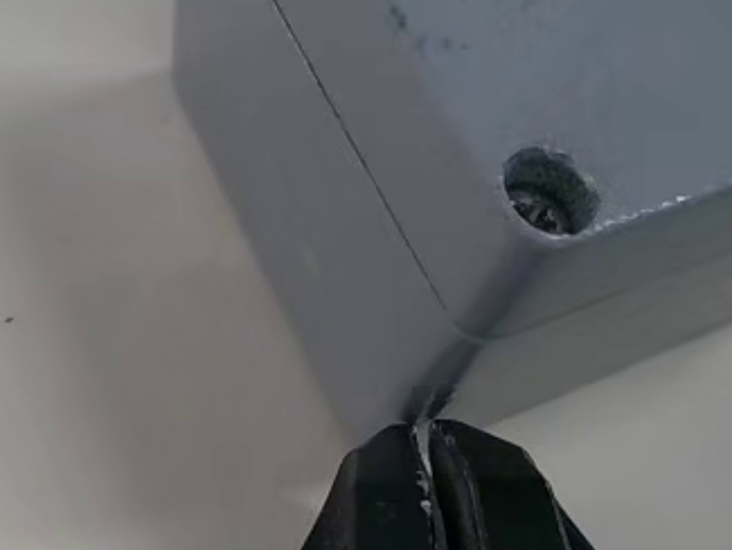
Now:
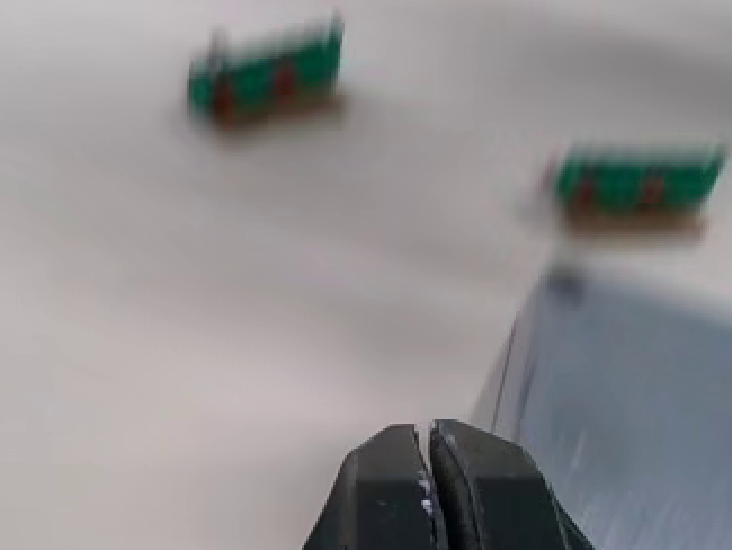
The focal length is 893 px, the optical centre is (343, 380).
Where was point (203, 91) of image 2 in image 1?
out of view
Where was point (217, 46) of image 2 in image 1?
out of view
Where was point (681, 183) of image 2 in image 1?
out of view
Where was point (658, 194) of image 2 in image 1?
out of view
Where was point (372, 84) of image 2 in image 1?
out of view
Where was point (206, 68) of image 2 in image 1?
out of view
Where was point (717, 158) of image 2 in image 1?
out of view
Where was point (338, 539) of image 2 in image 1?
on the gripper
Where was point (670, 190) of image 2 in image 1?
out of view
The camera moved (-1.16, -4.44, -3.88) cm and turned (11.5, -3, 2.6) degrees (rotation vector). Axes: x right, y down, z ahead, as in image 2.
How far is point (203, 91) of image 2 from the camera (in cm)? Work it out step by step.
Same point in image 1: out of view, so can't triangulate
Estimated depth ≈ 24.9 cm
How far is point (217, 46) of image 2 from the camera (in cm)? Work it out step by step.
Same point in image 1: out of view, so can't triangulate
Estimated depth ≈ 27.8 cm
